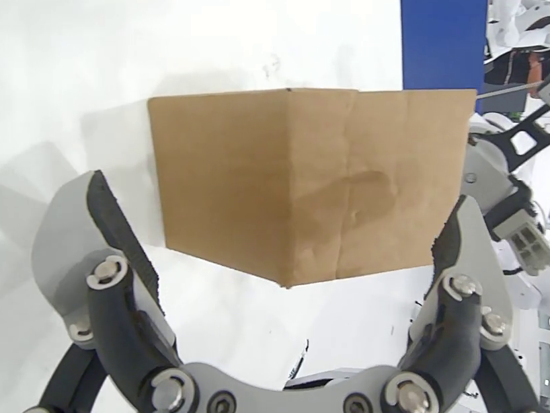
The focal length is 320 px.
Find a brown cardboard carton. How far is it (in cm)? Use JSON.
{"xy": [285, 186], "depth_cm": 12.7}
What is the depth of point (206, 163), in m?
0.143
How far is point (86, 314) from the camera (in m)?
0.076
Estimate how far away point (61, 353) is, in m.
0.132
